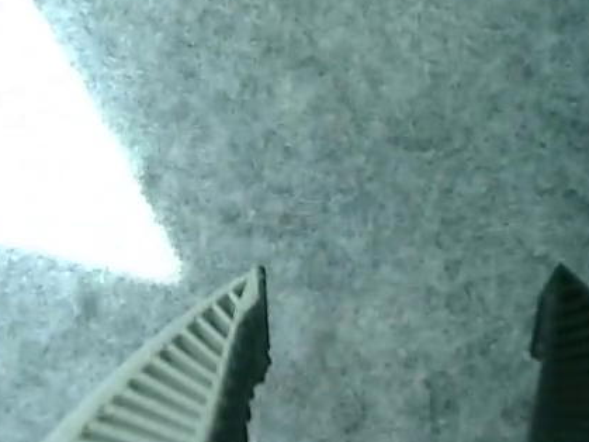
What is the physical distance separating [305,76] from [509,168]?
0.06 metres

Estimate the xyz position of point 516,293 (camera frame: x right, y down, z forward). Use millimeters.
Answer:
(58, 19, 161)

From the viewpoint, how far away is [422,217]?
0.16m

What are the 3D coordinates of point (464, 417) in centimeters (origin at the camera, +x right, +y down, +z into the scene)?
(4.5, 5.2, 16.8)

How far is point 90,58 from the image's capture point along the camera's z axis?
0.16 meters

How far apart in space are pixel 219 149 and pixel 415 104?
0.05 metres

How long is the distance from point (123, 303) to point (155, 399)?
0.249 feet

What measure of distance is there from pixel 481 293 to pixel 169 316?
0.08m

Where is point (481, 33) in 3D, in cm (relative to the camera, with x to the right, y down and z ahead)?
(4.6, -4.6, 15.2)

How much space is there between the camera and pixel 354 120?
15.7cm

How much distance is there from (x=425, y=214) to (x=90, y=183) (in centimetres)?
8.5

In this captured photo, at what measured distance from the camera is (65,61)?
160 millimetres

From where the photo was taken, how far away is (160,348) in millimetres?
107

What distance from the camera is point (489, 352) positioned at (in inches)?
6.48

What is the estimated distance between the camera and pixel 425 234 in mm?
161

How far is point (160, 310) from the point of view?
16.8 cm

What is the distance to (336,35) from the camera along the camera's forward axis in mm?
154

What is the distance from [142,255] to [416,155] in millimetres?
74
